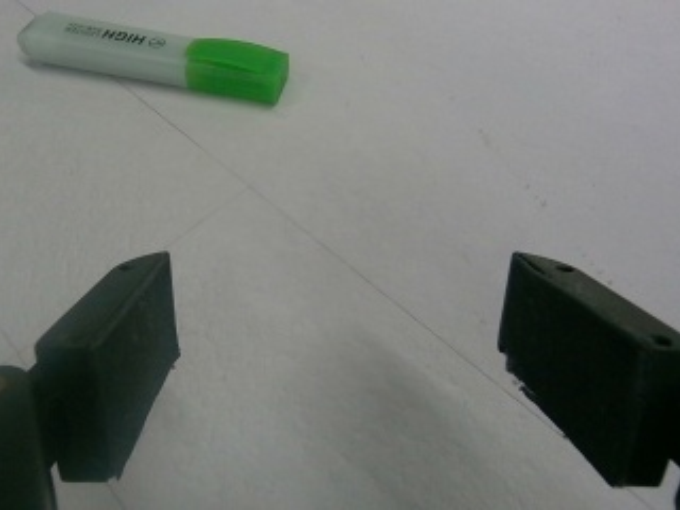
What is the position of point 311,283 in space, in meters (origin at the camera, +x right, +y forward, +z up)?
(-0.010, 0.151, -0.009)

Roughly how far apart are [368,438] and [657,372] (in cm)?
7.7

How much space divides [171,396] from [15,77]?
0.169 meters

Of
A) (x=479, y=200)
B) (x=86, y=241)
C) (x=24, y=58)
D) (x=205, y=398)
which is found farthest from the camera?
(x=24, y=58)

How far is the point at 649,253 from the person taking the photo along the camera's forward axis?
0.564 ft

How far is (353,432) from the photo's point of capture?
12.8cm

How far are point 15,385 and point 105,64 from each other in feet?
0.579

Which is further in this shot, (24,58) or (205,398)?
(24,58)

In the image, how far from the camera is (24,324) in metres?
0.134

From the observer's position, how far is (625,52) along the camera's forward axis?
23.9cm

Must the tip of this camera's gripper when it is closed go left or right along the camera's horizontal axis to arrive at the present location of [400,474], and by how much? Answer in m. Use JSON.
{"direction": "right", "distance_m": 0.018}

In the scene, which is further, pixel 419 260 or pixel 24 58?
pixel 24 58

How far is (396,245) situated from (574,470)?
0.082 meters

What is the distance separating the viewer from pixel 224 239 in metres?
0.158

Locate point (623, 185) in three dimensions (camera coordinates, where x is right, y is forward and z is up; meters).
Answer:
(0.109, 0.189, 0.027)

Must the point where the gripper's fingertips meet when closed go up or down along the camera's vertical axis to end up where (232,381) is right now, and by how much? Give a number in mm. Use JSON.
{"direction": "down", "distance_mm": 30}

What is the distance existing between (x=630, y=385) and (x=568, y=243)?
11.0 centimetres

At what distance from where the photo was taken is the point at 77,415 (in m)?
0.063

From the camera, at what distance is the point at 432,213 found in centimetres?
17.2

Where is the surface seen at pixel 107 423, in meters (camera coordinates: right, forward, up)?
(-0.034, 0.064, -0.025)

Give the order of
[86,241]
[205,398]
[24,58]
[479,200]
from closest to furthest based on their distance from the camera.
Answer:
[205,398] < [86,241] < [479,200] < [24,58]

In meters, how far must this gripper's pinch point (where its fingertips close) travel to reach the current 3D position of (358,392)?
0.040

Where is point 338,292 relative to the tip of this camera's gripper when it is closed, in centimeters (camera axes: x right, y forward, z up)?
(0.1, 3.8, -0.6)

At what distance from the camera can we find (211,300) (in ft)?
0.474

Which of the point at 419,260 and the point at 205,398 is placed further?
the point at 419,260

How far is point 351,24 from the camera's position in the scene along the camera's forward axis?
0.766 feet

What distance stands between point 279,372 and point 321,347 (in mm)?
15
